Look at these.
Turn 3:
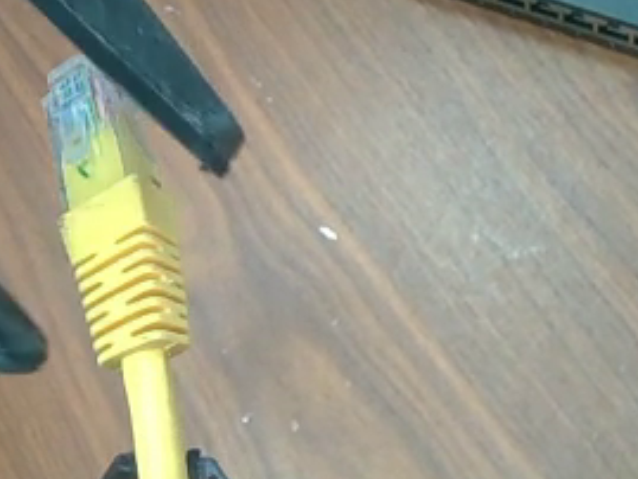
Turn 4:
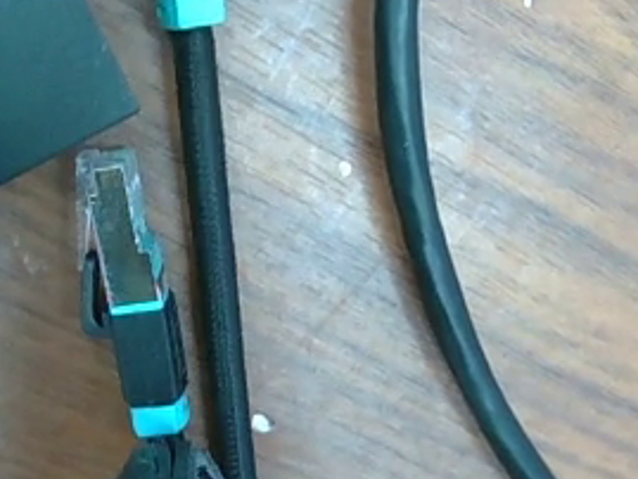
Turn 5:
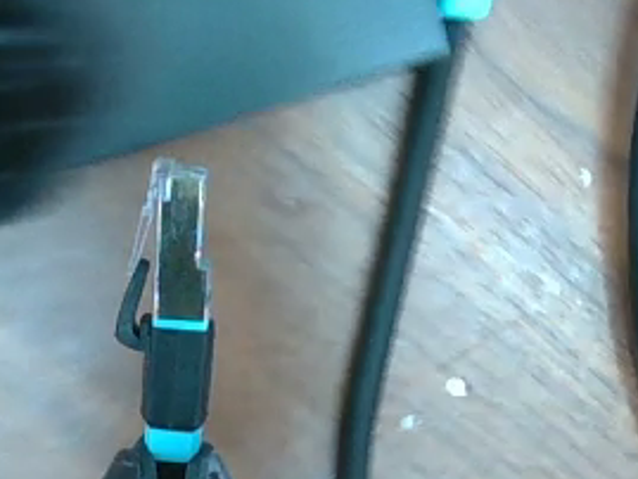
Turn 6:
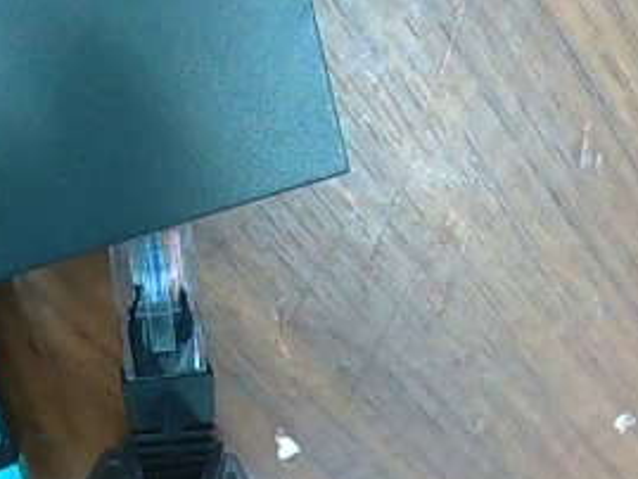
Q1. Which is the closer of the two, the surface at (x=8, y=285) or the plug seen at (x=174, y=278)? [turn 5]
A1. the plug seen at (x=174, y=278)

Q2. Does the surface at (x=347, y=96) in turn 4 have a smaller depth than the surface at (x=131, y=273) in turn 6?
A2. no

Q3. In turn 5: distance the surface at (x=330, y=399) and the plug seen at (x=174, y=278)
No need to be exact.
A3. 6 cm

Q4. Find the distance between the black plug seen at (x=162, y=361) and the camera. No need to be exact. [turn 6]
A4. 13 cm

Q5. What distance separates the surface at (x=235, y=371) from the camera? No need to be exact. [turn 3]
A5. 41 cm

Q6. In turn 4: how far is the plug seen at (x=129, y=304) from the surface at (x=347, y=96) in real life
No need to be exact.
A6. 5 cm

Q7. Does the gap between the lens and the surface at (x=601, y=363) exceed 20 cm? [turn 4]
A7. no

